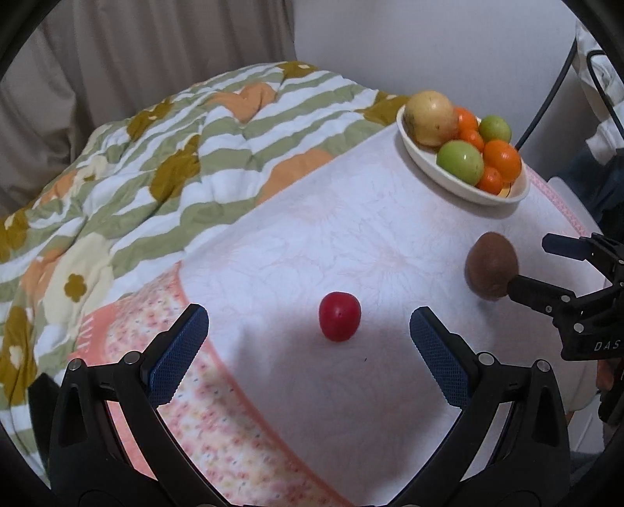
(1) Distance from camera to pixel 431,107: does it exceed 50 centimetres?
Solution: No
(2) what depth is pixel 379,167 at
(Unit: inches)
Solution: Close to 10.1 inches.
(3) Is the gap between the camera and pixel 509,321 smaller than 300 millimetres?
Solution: Yes
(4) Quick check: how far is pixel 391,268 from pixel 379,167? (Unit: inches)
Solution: Approximately 4.8 inches.
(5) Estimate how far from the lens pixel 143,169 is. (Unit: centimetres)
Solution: Maybe 54.5 centimetres.
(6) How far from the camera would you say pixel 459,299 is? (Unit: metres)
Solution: Approximately 0.174 metres.
